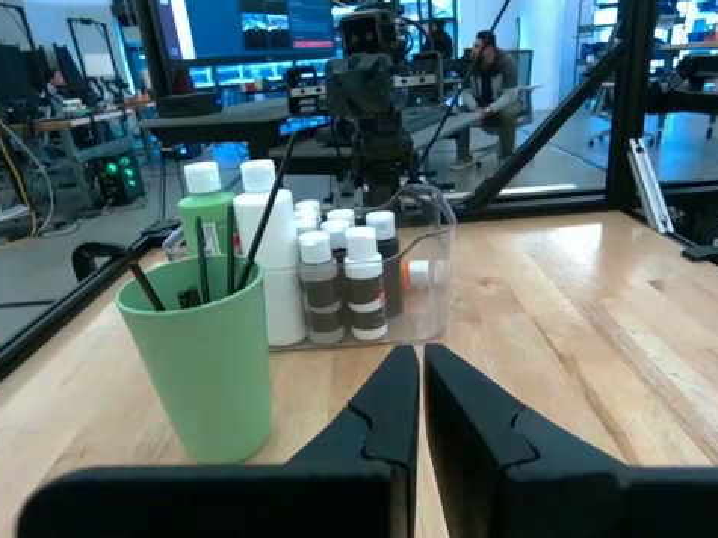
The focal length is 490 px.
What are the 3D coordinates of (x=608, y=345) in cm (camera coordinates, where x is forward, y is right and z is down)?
(41.1, 21.3, 6.5)

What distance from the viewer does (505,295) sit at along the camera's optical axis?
0.513 meters

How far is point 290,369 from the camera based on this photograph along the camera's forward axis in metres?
0.425

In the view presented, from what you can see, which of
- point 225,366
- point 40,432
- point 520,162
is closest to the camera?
point 225,366

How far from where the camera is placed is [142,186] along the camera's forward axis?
179.54 inches

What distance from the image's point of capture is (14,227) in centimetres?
392.4

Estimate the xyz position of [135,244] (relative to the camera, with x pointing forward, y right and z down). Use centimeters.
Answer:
(73.5, -33.2, -3.7)

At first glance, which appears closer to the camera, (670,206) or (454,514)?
(454,514)

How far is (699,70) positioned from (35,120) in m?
4.470

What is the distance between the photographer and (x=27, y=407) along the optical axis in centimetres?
41.0

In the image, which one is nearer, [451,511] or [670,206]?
[451,511]

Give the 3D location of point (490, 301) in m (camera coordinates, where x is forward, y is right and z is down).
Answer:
(0.502, 0.136, 0.034)

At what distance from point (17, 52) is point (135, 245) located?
13.676ft

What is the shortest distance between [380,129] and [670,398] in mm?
475

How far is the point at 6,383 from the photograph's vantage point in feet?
1.460

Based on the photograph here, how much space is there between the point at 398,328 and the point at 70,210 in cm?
461.5

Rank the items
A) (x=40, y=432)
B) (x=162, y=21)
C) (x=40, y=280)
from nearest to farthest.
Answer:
(x=40, y=432), (x=162, y=21), (x=40, y=280)

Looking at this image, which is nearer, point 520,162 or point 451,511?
point 451,511

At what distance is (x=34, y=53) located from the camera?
3.900 metres

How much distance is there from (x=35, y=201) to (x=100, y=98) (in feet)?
3.422

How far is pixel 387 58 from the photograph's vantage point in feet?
1.703

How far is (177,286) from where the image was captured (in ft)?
1.085

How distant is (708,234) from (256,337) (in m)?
0.759
